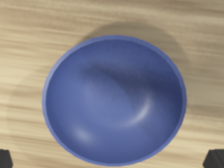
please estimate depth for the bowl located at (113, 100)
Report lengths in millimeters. 195 millimeters.
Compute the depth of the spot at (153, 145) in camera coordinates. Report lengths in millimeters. 190 millimeters.
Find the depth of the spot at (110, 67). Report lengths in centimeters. 18.5 centimeters.
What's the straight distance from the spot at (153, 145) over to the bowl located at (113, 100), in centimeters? 4.7 centimeters.
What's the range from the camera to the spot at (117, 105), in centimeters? 19.7 centimeters.
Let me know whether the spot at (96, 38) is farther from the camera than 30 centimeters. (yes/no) No.
